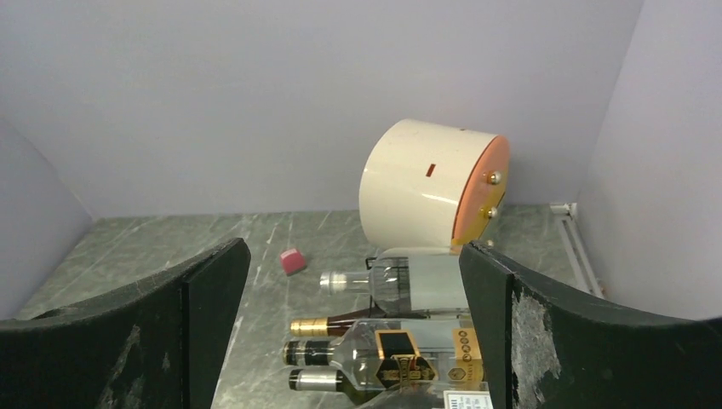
If I'm looking through this camera, how far away is pixel <92, 160>? Roughly is fine. Reply in plain English.
In camera coordinates, pixel <92, 160> has a depth of 849 millimeters.

Pixel <56, 320> is how far from the camera? Roughly is fine. Reply in plain English.
By my estimate, pixel <56, 320> is 70 millimeters from the camera.

Which one's nearer, pixel <421, 370> or pixel <242, 228>? Reply in plain English.
In the comparison between pixel <421, 370> and pixel <242, 228>, the closer to the camera is pixel <421, 370>.

Quick sanity check: pixel <269, 37> more than 1000 millimeters out from the camera? (Y/N)
N.

From this vantage point, how far off is pixel <288, 189>? Roughly is fine. Reply in plain English.
The range from the camera to pixel <288, 189> is 838 millimeters.

What's the camera's distance to pixel <217, 153>? Roughly is fine. Reply in plain English.
The estimated depth of pixel <217, 153> from the camera is 793 millimeters.

Estimate the real-world distance between pixel <288, 189> and pixel <217, 153>. Roughly is fine. Reply in plain English.
The straight-line distance between pixel <288, 189> and pixel <217, 153> is 168 millimeters.

